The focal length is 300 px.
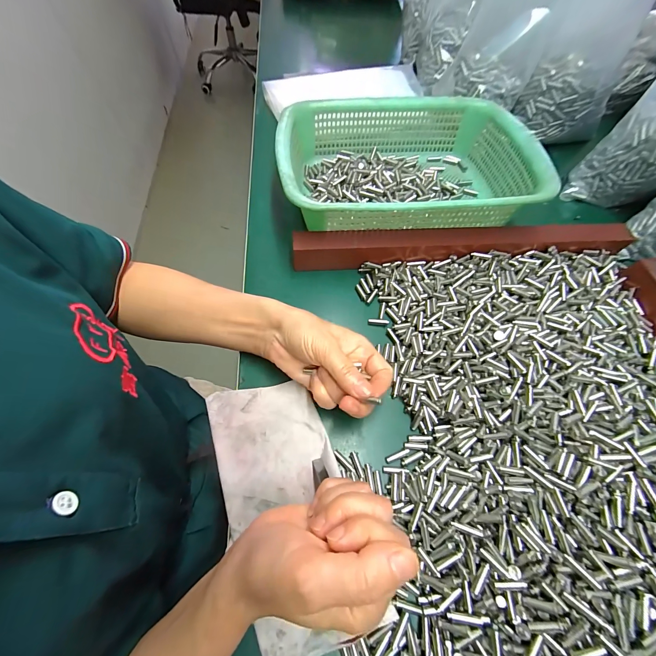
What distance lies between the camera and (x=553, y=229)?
344mm

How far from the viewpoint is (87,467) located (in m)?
0.15

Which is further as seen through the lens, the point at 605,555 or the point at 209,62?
the point at 209,62

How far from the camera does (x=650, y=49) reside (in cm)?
50.9

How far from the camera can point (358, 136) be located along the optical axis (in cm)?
43.0

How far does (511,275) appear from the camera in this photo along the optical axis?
1.124ft

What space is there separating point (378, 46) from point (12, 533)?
1.14 meters

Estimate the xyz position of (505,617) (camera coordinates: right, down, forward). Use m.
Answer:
(0.117, 0.190, 0.194)

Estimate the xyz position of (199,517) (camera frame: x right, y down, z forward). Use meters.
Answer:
(-0.137, 0.201, 0.314)

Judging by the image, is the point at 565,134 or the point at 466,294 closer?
the point at 466,294

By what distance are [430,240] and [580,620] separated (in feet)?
1.03

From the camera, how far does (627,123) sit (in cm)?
38.0

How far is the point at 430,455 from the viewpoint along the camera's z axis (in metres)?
0.25

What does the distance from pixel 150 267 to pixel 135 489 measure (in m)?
0.22

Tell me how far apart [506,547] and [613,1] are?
2.288 ft

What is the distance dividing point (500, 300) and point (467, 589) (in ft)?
0.83

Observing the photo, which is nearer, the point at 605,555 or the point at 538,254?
the point at 605,555

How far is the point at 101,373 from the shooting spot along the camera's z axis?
0.17 meters

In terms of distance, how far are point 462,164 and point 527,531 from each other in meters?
0.45

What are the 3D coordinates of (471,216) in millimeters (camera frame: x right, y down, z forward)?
(158, -122, 325)

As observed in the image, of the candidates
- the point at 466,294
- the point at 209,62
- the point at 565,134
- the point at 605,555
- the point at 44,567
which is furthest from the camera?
the point at 209,62

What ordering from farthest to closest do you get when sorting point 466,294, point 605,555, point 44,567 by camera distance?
1. point 466,294
2. point 605,555
3. point 44,567

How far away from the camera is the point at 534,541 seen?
20.5cm
